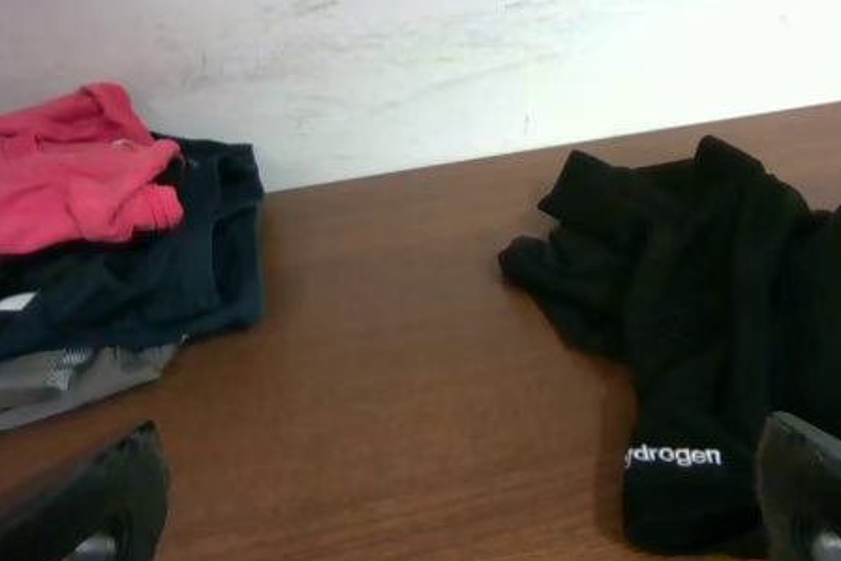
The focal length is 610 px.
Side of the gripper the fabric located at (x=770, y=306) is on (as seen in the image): right
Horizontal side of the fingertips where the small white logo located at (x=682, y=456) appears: right
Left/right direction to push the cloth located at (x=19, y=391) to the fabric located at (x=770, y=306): right.
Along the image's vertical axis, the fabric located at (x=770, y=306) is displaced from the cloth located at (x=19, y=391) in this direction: up.
